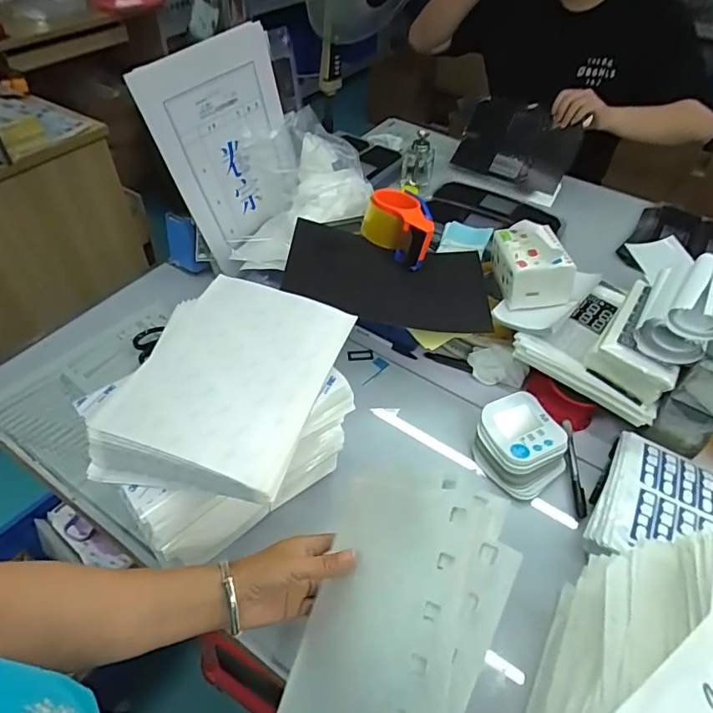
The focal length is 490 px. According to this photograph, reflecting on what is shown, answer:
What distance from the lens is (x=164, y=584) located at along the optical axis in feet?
1.36

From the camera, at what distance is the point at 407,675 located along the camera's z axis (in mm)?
367

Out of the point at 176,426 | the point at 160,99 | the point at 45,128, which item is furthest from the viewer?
the point at 45,128

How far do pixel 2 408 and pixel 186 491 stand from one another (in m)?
0.41

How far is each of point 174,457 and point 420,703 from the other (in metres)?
0.26

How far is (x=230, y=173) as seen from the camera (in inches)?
30.73

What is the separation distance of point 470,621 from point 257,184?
70.3 centimetres

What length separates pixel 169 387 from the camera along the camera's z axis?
0.47 metres

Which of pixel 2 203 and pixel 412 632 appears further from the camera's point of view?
pixel 2 203

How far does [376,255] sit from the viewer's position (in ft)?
2.59

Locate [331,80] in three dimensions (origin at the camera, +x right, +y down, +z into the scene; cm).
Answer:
(-8.1, -87.4, 156.8)

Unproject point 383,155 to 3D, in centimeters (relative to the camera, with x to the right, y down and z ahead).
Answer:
(5.9, -43.7, 107.6)

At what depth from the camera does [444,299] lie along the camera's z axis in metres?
0.83

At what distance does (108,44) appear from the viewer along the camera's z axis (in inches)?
61.59

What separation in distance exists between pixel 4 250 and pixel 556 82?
1.43m

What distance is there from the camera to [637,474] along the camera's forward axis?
1.977 ft

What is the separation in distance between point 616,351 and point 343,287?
406 millimetres

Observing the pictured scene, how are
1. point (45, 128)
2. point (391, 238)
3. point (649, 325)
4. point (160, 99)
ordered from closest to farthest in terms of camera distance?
point (649, 325)
point (160, 99)
point (391, 238)
point (45, 128)

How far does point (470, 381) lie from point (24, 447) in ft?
2.04

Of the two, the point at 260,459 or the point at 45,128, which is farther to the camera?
the point at 45,128

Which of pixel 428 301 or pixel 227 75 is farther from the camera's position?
pixel 428 301

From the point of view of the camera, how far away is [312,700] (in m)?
0.43

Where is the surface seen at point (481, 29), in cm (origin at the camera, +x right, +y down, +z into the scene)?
(29.0, -75.8, 114.8)
